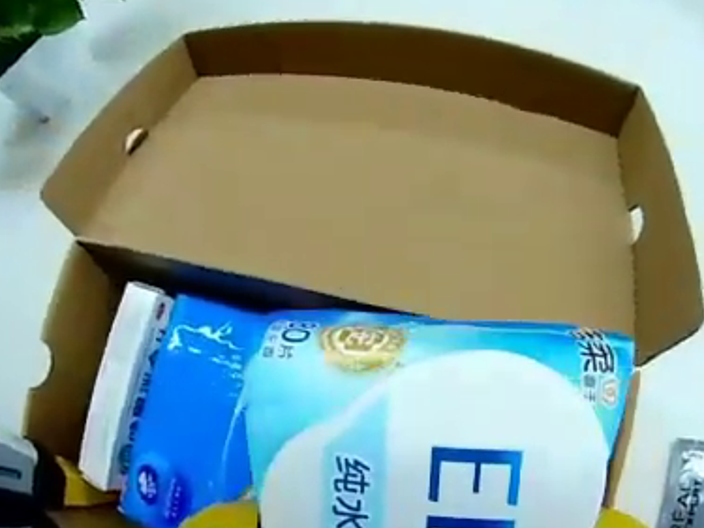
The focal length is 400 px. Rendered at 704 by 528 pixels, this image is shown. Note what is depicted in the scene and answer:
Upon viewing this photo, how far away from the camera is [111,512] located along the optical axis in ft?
0.569

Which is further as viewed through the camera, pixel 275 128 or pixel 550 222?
pixel 275 128

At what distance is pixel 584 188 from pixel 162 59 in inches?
11.01

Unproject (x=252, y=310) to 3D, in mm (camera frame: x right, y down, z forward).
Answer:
(-50, 22, 192)

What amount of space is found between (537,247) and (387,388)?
0.366ft

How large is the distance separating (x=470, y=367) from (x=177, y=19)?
62.7 centimetres

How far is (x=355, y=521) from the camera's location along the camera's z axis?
6.5cm

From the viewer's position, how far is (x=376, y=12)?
37.4 centimetres

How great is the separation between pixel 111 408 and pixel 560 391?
209mm

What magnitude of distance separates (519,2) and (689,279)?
0.417m

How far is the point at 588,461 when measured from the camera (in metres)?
0.056

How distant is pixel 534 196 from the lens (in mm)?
166

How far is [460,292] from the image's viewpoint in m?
0.142

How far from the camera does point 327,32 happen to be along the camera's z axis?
0.705 ft

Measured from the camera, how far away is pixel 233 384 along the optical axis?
17.6 cm

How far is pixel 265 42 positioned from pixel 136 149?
4.20 inches

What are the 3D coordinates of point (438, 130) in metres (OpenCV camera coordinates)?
(0.043, -0.070, 0.194)

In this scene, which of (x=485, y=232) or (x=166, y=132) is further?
(x=166, y=132)

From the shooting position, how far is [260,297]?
0.580 ft

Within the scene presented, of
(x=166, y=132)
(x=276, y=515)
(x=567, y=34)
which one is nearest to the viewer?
(x=276, y=515)

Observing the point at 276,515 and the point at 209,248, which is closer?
the point at 276,515

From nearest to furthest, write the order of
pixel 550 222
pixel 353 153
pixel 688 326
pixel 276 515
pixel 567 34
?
pixel 276 515
pixel 688 326
pixel 550 222
pixel 353 153
pixel 567 34

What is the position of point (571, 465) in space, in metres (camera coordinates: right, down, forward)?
(0.039, 0.035, 0.056)
